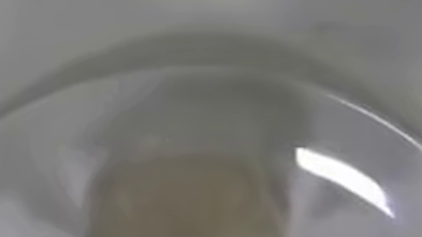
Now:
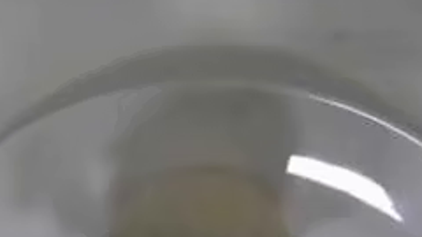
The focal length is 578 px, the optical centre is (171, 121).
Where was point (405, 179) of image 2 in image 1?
[393, 173]
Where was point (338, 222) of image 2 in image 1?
[331, 215]
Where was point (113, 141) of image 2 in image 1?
[103, 129]
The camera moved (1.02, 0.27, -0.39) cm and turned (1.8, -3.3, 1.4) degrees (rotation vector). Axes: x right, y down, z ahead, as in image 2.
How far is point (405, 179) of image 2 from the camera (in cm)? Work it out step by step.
Match in image 1: (393, 173)
Lens distortion: small
With the camera's turn undone = (393, 173) rotated by (-1.8, 3.3, -1.4) degrees = (434, 187)
Shift in x = 434 - 405 = 29 px
Pixels from centre = 434 - 171 = 263 px
Depth = (focal length * move right - pixels from centre * move ahead) / shift = (578 * 1.02 - 263 * (-0.39)) / 29 = (589.56 - (-102.57)) / 29 = 692.13 / 29 = 23.9 cm
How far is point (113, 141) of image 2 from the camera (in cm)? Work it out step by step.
Match in image 1: (103, 129)
Lens distortion: small
With the camera's turn undone = (103, 129) rotated by (-1.8, 3.3, -1.4) degrees = (137, 148)
Shift in x = 137 - 113 = 24 px
Pixels from centre = 137 - 171 = -34 px
Depth = (focal length * move right - pixels from centre * move ahead) / shift = (578 * 1.02 - (-34) * (-0.39)) / 24 = (589.56 - 13.26) / 24 = 576.3 / 24 = 24.0 cm
